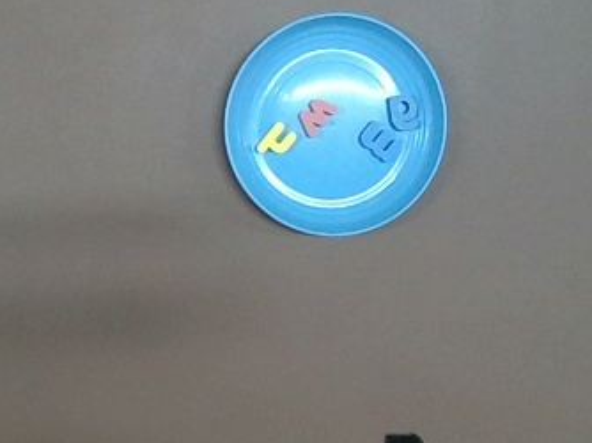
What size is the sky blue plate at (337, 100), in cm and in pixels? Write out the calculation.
Real size ≈ 19.7 cm
Edges: (335, 13), (335, 234)
Size in the image = 234 - 13 = 221 px
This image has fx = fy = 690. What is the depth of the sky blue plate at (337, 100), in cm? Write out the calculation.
Distance = focal length * real size / size in the image = 690 * 19.7 / 221 = 61.5 cm
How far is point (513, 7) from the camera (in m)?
0.618
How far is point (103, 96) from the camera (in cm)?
62.8
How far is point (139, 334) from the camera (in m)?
0.655
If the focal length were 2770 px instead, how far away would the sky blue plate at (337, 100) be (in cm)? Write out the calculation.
Distance = focal length * real size / size in the image = 2770 * 19.7 / 221 = 246.9 cm
